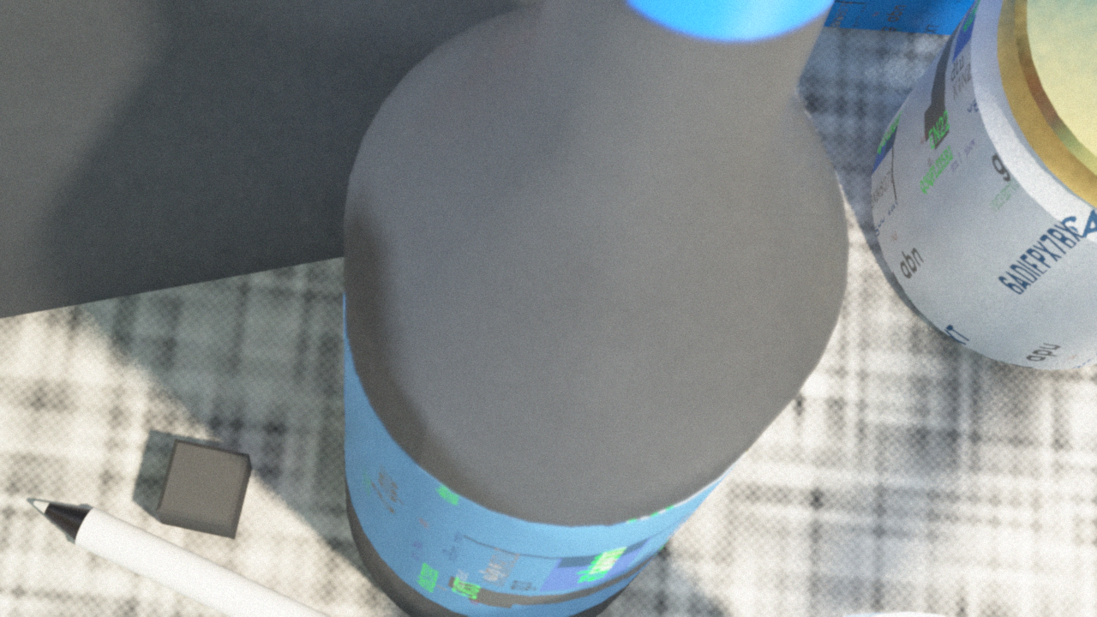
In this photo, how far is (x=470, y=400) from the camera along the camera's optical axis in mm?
266

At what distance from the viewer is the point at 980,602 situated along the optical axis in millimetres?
464

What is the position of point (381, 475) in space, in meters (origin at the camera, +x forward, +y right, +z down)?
(0.341, -0.030, 0.030)

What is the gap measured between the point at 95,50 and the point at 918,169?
20.1 cm

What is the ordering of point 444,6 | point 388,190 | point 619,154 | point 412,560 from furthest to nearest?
point 412,560 → point 444,6 → point 388,190 → point 619,154

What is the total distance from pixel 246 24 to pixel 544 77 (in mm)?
134

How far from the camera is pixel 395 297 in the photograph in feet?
0.875

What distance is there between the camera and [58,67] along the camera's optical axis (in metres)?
0.339

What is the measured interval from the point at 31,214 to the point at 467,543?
0.130 m

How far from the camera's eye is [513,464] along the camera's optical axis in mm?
272

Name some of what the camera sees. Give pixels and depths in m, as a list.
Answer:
- block (204, 488): 0.435 m

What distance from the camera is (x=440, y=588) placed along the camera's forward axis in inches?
15.42

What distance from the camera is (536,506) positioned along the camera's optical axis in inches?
11.55

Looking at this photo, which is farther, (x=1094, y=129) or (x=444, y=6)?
(x=1094, y=129)

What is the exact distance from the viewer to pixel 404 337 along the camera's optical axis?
0.268m

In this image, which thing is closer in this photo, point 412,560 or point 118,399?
point 412,560

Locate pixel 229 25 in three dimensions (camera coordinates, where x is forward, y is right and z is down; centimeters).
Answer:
(33.8, -5.7, -5.0)

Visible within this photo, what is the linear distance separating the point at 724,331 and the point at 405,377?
0.048 metres
